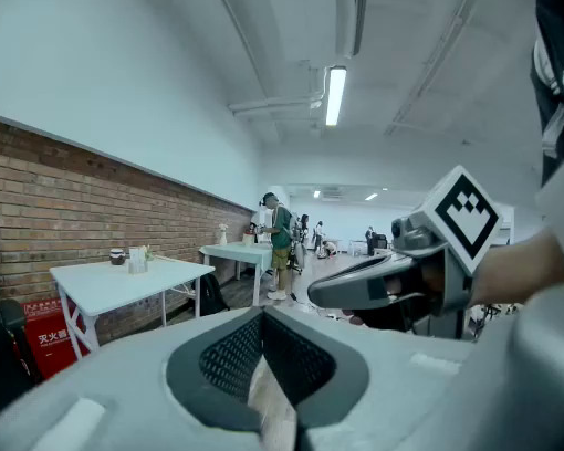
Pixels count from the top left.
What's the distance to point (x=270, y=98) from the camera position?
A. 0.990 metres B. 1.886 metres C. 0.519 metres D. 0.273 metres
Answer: B
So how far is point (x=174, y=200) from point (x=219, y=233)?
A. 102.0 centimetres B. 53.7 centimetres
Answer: A
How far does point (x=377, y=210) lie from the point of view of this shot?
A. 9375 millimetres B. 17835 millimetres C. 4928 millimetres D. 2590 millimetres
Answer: C
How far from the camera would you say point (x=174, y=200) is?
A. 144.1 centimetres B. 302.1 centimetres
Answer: A
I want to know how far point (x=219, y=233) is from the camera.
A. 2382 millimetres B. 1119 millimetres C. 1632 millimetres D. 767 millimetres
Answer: A
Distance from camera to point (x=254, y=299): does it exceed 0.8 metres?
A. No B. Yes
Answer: B
